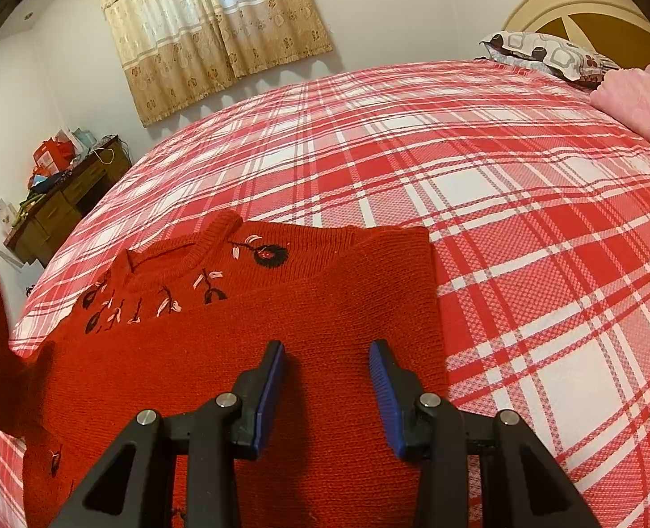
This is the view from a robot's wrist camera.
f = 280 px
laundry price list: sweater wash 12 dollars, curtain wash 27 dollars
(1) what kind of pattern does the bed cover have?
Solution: red and white plaid
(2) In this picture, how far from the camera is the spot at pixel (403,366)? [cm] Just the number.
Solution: 10.5
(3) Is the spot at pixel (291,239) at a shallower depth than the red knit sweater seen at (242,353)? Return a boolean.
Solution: False
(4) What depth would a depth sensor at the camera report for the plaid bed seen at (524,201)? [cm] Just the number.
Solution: 15.6
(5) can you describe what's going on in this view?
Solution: a gripper with two dark fingers is hovering over a red knit sweater that's lying on a bed with a red and white plaid cover. behind it there's a curtained window, a wooden piece of furniture with clutter on top, and a pillow near the headboard. it looks like a bedroom.
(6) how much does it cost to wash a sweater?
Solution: washing a sweater costs 12 dollars.
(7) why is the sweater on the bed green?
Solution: it isn't green, the sweater is red.
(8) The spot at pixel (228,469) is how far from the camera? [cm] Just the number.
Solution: 4.7
